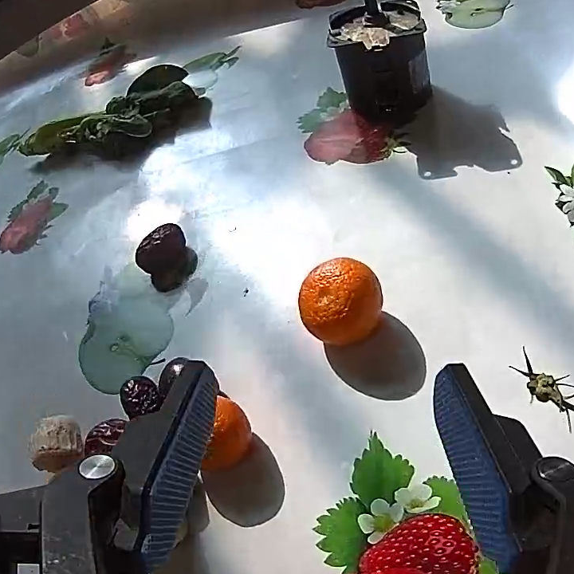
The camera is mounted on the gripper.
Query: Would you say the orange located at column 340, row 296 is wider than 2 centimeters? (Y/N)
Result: Y
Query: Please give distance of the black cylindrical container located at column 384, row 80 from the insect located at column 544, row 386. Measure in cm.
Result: 19.4
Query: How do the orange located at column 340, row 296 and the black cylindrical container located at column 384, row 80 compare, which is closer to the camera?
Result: orange
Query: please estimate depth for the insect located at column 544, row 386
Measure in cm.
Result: 16.7
